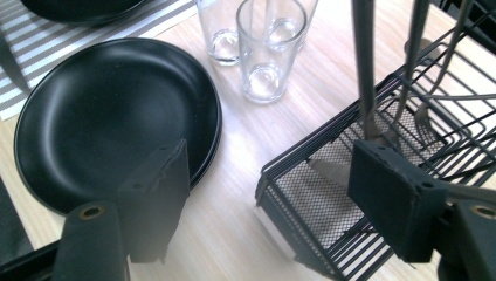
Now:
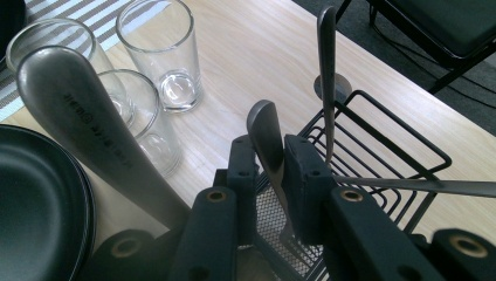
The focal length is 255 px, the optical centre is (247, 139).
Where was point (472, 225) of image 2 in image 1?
out of view
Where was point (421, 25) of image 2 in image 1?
out of view
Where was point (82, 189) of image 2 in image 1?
[214, 93]
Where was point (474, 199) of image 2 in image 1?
out of view
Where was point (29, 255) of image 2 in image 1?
[167, 139]
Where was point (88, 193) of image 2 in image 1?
[218, 97]
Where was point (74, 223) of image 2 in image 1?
[203, 119]
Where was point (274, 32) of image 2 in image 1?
out of view
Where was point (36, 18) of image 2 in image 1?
out of view
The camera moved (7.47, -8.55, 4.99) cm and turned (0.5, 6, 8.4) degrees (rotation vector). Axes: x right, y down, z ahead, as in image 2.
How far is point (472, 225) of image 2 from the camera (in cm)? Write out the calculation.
In image 1: out of view, so can't triangulate
Estimated depth ≈ 27.2 cm
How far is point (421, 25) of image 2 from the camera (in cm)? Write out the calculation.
In image 1: out of view, so can't triangulate
Estimated depth ≈ 72.5 cm
